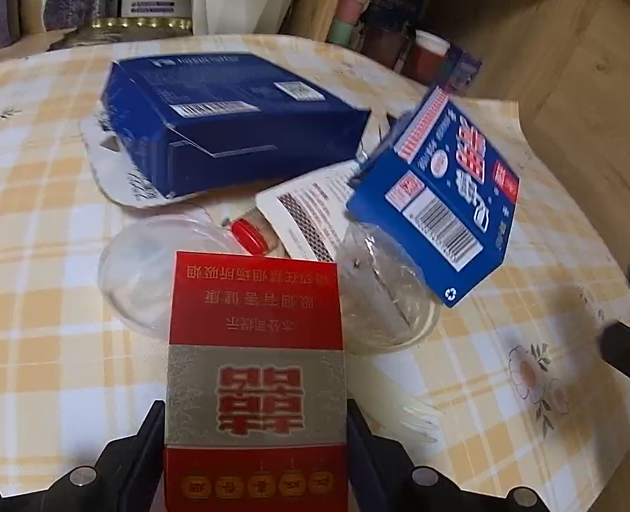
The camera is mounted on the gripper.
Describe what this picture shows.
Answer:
A gripper holds a red and gold cigarette pack over a table with a yellow and white checked cloth, where blue boxes, clear plastic containers and a pale fork are lying.
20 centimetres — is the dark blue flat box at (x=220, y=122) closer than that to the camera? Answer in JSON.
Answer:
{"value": true}
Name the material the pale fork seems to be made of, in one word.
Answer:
Plastic
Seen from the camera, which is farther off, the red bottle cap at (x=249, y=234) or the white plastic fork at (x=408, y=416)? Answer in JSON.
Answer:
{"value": "red bottle cap"}
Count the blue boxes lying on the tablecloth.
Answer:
Two blue boxes
